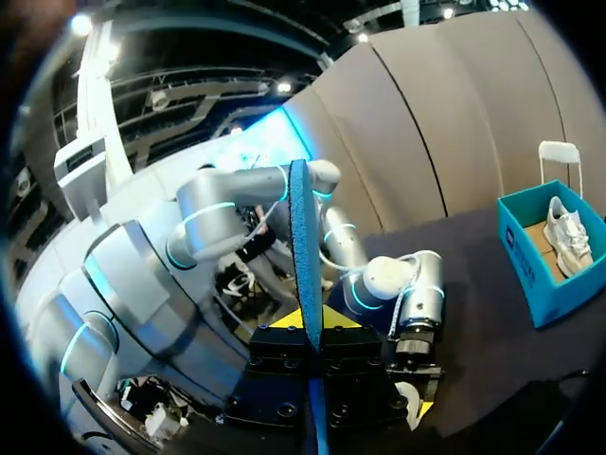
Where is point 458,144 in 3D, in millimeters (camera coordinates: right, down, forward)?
(1066, -665, 1107)

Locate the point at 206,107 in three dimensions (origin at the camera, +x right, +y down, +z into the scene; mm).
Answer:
(-2648, -3029, 3570)

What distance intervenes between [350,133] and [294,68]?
462.5 cm

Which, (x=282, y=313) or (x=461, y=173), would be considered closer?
(x=461, y=173)

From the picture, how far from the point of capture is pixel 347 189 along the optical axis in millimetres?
2014

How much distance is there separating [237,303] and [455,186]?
2970 millimetres

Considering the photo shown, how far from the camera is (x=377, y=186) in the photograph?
180.2 centimetres

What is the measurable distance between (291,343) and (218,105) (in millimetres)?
5967

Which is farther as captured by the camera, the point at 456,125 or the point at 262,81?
the point at 262,81

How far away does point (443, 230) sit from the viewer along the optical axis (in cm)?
67.1

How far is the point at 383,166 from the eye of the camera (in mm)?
1603

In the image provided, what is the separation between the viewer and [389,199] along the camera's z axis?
5.828 ft

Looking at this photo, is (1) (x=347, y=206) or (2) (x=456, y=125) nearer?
(2) (x=456, y=125)

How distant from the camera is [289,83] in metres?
4.514

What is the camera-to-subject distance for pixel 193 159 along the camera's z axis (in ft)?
8.341

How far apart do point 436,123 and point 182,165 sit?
3.168 meters

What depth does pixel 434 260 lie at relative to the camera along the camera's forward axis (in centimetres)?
41.5

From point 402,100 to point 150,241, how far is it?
62.29 inches

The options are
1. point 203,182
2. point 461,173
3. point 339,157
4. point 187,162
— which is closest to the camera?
point 203,182

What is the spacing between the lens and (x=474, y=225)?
578mm

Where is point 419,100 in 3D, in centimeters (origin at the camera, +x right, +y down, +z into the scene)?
(73.2, -93.7, 104.4)

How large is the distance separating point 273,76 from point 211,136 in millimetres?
2491

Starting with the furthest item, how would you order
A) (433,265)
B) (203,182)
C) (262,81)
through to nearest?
(262,81), (433,265), (203,182)
